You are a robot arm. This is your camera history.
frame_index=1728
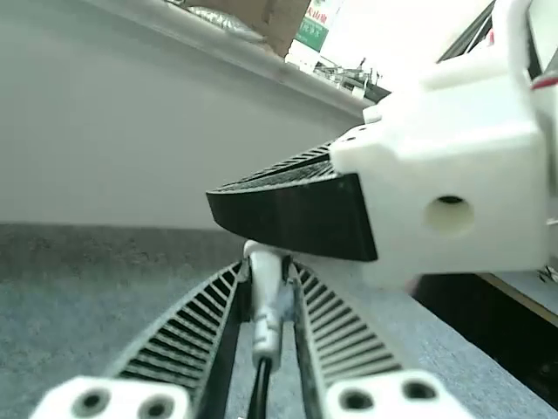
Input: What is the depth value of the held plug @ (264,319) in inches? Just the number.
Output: 4.7
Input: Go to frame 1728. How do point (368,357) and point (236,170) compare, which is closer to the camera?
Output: point (368,357)
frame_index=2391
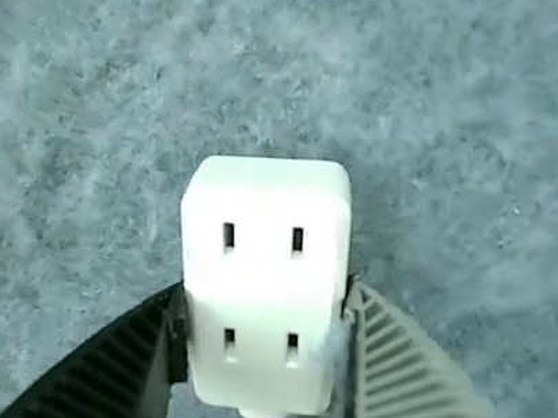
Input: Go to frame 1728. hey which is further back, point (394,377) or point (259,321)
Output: point (259,321)
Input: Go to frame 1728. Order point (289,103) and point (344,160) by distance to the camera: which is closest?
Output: point (344,160)
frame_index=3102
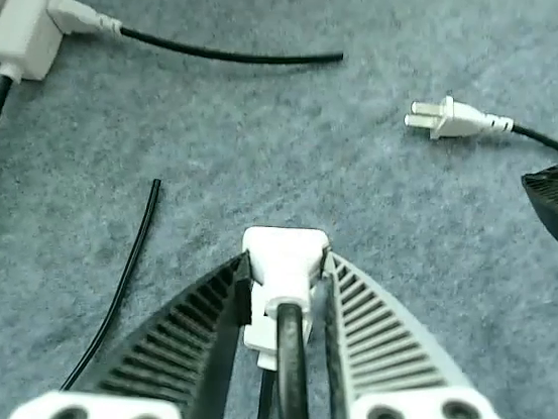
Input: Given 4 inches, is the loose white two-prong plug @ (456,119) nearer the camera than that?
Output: No.
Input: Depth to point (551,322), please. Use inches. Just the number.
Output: 8.4
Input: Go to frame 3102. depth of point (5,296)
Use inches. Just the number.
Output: 8.8
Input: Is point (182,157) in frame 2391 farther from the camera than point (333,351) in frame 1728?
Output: Yes.
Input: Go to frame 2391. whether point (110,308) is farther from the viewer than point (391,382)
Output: Yes.
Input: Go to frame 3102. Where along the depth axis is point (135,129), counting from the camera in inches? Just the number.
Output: 9.9
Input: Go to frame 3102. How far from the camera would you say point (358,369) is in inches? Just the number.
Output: 3.5
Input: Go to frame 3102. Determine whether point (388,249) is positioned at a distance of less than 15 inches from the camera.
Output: Yes.
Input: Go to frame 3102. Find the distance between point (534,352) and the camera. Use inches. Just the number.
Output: 8.2
